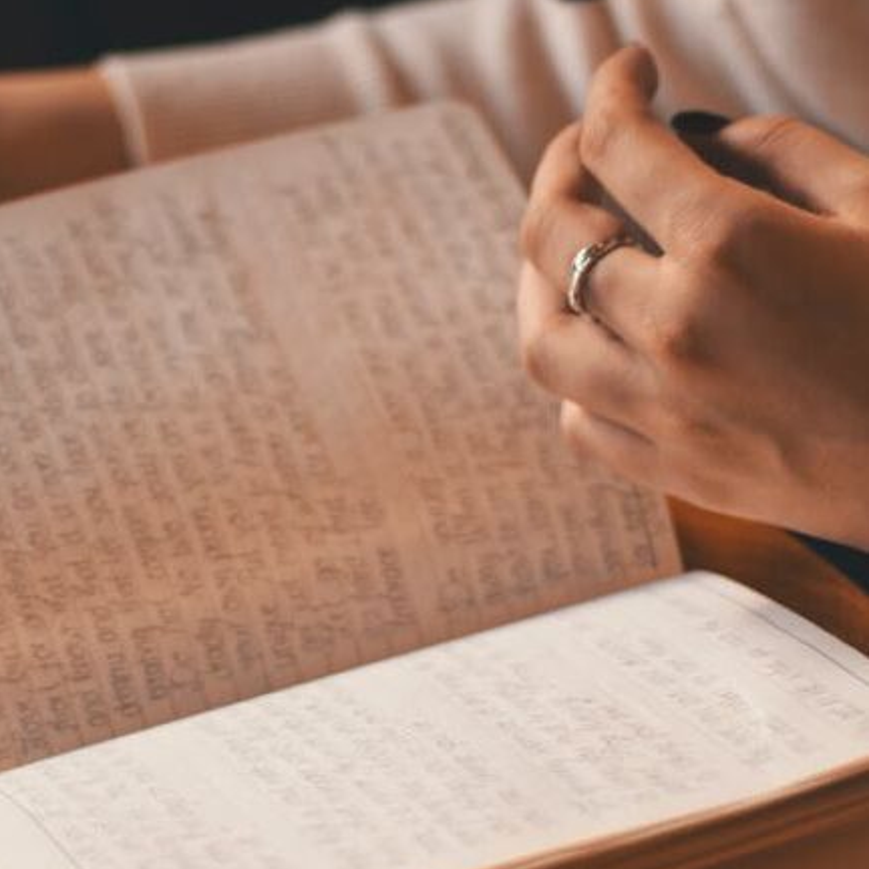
How long is the ring on finger near (588,266) physically?
[A] 0.019 m
[B] 0.037 m
A
What depth would a depth sensor at the camera report for the ring on finger near (588,266)?
[A] 1.475 m
[B] 0.177 m
[C] 0.728 m
[D] 0.359 m
C
